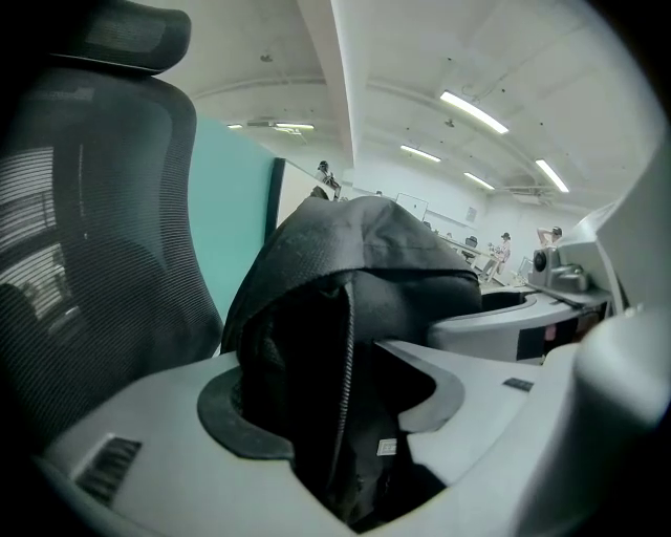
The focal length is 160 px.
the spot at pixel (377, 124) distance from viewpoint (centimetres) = 333.0
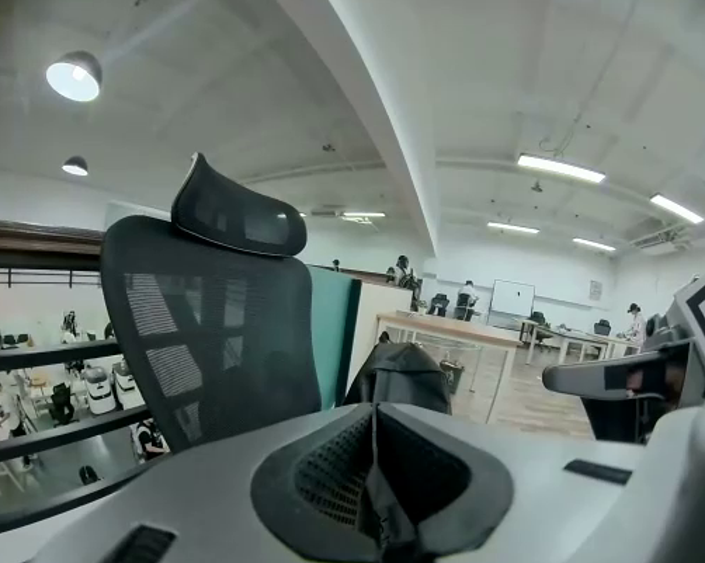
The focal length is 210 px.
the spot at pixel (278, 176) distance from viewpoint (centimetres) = 467.4
